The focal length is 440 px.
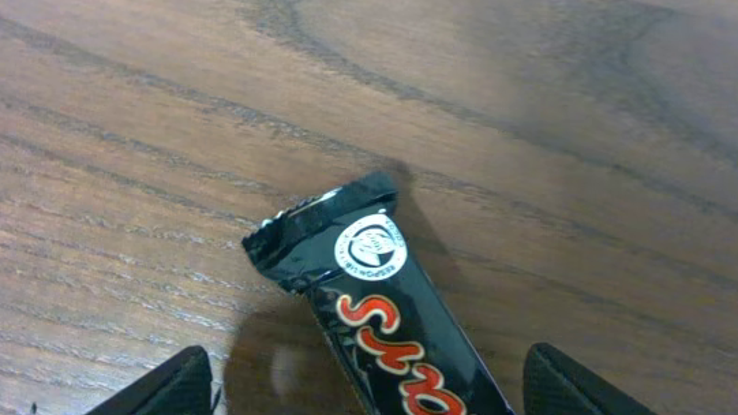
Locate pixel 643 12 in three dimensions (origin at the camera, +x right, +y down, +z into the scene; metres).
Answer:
(0.082, -0.058, 0.133)

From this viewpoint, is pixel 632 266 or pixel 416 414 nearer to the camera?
pixel 416 414

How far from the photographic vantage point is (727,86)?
0.127 m

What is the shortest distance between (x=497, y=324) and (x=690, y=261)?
0.053 m

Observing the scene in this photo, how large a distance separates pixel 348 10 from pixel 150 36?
5.9 centimetres

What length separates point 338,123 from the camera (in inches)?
4.83

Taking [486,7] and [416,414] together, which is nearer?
[416,414]

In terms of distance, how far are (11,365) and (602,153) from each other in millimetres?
161

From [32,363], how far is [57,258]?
0.026 m

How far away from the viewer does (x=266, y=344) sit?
107mm

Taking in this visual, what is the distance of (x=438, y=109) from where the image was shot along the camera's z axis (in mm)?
124

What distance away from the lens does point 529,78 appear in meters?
0.127

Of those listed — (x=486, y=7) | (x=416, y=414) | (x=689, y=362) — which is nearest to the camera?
(x=416, y=414)

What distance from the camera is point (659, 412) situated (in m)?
0.104

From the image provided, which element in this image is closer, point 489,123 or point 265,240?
point 265,240

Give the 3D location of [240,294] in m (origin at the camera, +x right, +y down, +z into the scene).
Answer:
(-0.032, 0.022, 0.110)

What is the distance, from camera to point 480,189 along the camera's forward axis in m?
0.118

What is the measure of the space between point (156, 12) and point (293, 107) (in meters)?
0.053

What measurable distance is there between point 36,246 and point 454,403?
0.111 meters

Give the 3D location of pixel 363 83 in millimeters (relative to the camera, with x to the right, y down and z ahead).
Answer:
(-2, -35, 126)

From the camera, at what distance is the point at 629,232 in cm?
11.5

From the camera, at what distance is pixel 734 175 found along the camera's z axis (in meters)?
0.120

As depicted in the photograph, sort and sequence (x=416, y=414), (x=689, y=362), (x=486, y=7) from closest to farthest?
1. (x=416, y=414)
2. (x=689, y=362)
3. (x=486, y=7)
